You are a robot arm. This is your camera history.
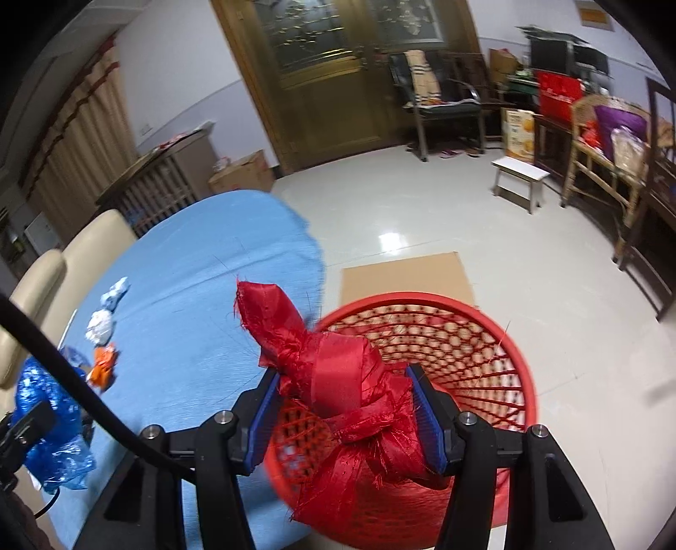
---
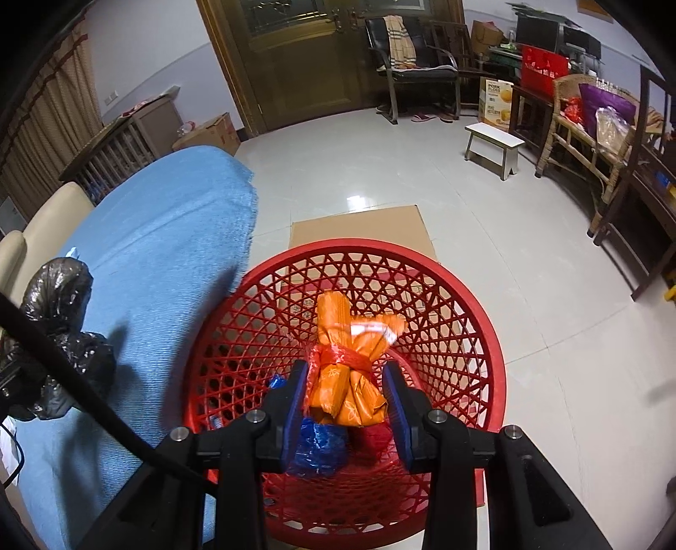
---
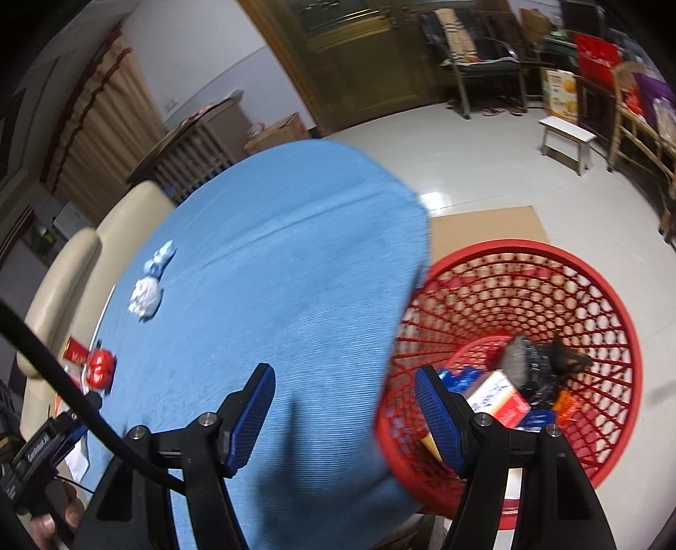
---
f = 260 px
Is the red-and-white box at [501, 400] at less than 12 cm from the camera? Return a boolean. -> False
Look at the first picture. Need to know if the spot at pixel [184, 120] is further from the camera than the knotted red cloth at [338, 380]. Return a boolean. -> True
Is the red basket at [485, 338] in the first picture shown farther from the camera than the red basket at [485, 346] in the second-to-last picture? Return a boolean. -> True
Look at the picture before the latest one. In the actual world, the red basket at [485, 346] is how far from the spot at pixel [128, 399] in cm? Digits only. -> 24.9
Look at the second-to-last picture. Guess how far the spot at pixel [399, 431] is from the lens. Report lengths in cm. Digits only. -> 8.1
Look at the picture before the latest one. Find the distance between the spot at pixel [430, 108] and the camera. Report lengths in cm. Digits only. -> 178.1
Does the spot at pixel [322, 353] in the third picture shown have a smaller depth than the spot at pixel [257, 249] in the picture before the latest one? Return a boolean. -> True
